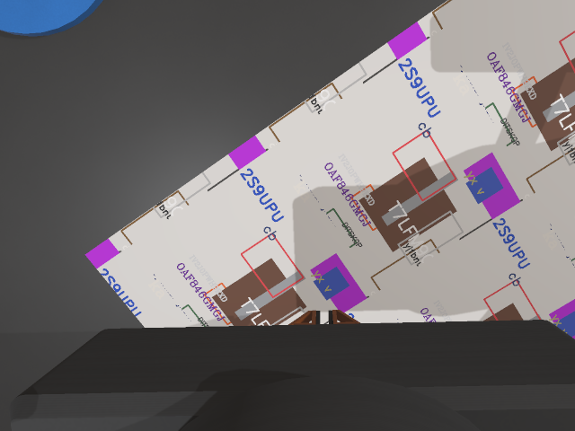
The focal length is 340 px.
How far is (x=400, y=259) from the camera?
7.48 inches

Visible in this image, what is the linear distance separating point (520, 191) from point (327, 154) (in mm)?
109

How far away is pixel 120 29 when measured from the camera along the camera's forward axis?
183 millimetres

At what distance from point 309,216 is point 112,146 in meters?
0.113

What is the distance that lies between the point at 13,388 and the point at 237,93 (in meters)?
0.224

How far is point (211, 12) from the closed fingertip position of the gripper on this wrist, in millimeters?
160

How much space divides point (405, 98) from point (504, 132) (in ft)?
0.187

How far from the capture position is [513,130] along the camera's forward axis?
0.173 m

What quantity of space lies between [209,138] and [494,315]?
0.192 m

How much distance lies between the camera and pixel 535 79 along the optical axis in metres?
0.168

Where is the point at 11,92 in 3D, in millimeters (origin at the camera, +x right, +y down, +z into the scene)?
(-144, -64, 194)

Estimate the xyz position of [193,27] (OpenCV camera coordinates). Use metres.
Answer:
(-0.047, -0.096, 0.180)

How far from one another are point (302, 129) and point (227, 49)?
0.055 m

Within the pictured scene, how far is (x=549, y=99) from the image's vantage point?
168mm

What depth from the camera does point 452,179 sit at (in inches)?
7.09

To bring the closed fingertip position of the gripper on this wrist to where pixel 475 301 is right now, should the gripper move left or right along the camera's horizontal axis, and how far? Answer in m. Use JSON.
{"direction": "right", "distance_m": 0.094}

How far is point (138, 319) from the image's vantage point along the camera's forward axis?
21.0 cm

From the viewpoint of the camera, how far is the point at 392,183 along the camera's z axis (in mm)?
183

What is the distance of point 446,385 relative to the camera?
5.8cm

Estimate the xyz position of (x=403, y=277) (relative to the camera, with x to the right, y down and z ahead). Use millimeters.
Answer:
(68, 36, 192)
